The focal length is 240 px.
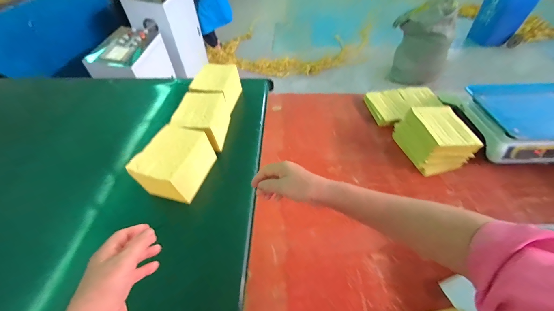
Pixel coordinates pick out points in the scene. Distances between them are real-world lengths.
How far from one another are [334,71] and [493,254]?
2.099 metres

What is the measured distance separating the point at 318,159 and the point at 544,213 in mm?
560

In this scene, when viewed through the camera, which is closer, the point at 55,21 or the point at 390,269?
the point at 390,269

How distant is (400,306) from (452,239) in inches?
8.59

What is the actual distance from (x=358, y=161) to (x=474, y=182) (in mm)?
285

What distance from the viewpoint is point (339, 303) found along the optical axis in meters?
0.450

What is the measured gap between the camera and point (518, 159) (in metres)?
0.618

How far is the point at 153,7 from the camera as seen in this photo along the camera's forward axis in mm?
1649

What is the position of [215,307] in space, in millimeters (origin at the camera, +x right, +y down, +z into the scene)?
(-133, 329, 511)

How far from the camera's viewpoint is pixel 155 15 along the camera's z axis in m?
1.691

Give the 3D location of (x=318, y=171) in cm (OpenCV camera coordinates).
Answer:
(11.7, 4.6, 66.5)

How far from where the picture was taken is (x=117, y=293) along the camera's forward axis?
0.256m

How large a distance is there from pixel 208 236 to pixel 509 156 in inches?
31.66

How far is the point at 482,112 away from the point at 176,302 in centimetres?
92.2

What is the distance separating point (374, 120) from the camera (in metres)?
0.800

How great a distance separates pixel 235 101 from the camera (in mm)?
835

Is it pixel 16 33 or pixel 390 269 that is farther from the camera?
pixel 16 33

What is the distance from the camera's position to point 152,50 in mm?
1641

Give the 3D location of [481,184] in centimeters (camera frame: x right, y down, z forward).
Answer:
(52.3, 7.4, 60.3)

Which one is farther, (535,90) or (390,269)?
(535,90)

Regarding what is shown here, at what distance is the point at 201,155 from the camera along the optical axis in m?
0.617

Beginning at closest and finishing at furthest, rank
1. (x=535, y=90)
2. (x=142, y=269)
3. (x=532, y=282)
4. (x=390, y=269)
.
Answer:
(x=532, y=282)
(x=142, y=269)
(x=390, y=269)
(x=535, y=90)

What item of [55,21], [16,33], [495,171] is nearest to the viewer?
[495,171]
